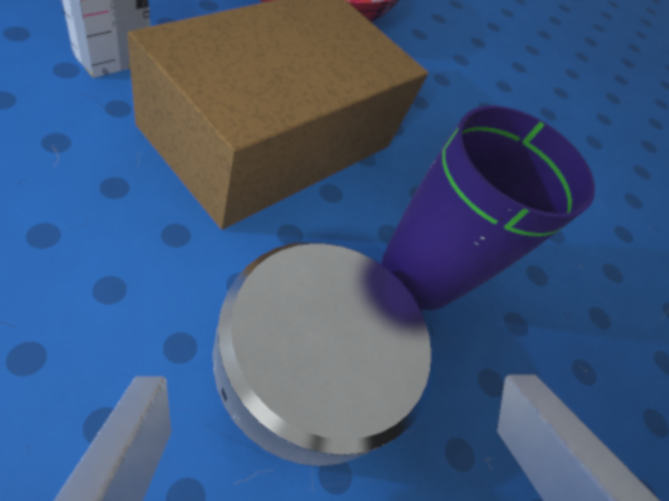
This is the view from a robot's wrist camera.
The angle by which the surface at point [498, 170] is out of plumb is 3°.
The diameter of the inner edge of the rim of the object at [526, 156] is 52 millimetres.
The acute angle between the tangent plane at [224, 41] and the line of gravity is 90°.
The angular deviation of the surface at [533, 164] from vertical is 2°.
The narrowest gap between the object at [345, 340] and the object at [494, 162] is 13 millimetres.
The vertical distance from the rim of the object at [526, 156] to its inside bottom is 78 millimetres.
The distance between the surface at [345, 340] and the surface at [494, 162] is 107 millimetres.
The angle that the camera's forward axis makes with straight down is 38°.
